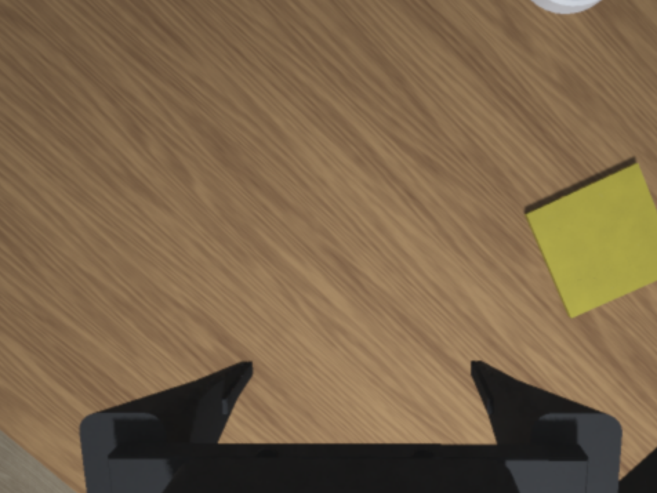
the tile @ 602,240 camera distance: 385 mm
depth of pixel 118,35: 416 mm
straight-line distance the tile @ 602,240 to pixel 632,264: 35 mm
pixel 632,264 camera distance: 385 mm
